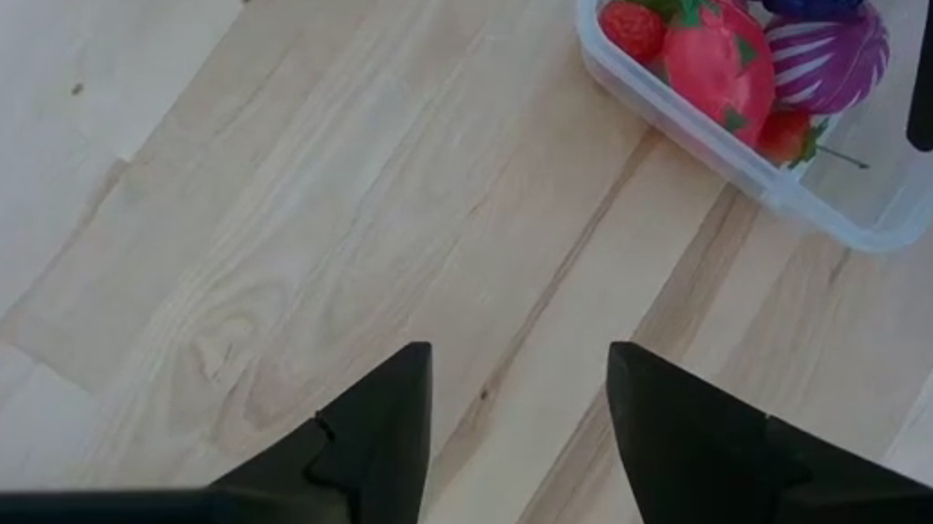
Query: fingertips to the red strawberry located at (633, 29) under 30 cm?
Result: yes
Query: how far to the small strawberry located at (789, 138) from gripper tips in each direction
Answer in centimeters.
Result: right by 13.4 cm, up by 2.2 cm, forward by 17.5 cm
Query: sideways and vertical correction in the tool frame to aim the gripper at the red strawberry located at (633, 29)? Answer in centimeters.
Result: right by 5.9 cm, up by 6.8 cm
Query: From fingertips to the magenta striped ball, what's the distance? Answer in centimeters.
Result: 22.4 cm
